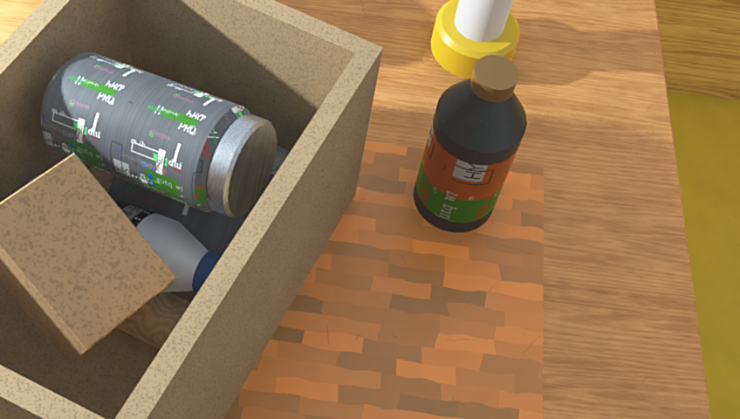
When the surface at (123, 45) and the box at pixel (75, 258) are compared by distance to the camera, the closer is the box at pixel (75, 258).
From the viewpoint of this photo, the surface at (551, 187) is eighty centimetres away.
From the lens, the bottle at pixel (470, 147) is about sixty-seven centimetres away.
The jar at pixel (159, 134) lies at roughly fifty-eight centimetres from the camera.
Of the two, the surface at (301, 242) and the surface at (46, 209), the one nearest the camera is the surface at (46, 209).
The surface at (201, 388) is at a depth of fifty-six centimetres.
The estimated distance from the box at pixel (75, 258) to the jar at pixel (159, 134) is nine centimetres.
